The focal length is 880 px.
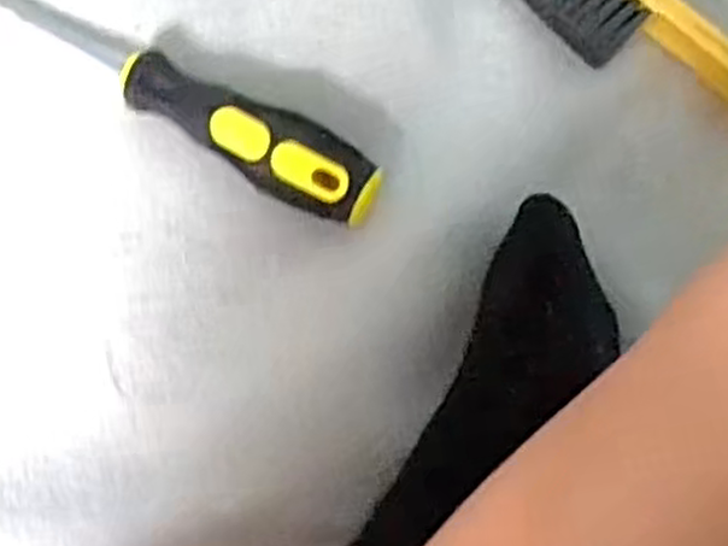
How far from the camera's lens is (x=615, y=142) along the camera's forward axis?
13.98 inches

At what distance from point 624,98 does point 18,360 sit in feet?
0.855

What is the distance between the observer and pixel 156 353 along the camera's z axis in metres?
0.348

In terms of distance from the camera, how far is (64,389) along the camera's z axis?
34.6 centimetres

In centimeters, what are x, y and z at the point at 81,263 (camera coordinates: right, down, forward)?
(-11.7, -0.4, 35.5)

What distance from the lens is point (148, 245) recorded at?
1.164 ft

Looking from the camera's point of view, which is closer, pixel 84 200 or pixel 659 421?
pixel 659 421

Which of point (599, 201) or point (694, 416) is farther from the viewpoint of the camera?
point (599, 201)

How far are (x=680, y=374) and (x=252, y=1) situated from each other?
0.733ft

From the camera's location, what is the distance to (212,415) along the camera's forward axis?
0.341 m

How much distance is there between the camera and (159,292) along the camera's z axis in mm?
352

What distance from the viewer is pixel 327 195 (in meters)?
0.327

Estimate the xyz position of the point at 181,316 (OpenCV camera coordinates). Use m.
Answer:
(-0.074, 0.018, 0.350)

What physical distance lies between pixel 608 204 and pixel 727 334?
0.433ft

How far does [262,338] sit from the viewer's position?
34.4 cm

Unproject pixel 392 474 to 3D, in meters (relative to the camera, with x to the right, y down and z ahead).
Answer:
(0.011, 0.076, 0.330)

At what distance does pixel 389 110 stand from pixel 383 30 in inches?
1.23

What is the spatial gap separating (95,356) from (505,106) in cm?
18.9

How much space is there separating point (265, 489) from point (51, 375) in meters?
0.101

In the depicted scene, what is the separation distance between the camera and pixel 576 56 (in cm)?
35.5
